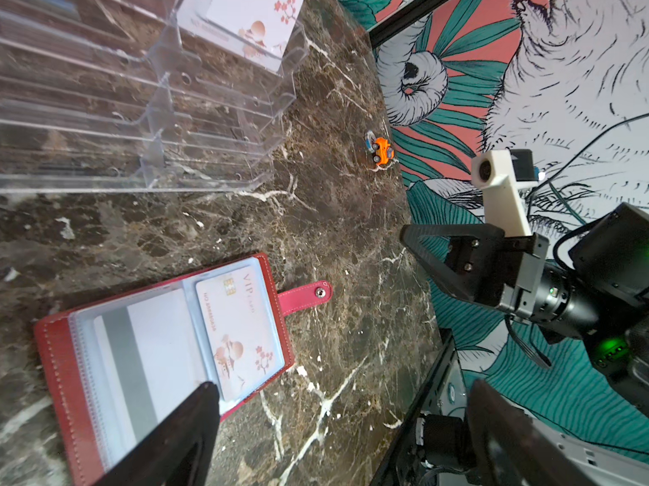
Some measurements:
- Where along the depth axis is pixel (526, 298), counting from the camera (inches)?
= 8.5
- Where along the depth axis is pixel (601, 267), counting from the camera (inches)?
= 8.9
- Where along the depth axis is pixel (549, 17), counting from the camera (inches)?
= 20.4
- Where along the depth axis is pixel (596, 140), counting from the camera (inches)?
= 19.7
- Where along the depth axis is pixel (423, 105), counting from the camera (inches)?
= 26.8
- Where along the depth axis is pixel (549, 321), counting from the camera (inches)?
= 10.1
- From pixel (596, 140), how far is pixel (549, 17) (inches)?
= 9.7
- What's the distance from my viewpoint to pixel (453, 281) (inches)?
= 9.6
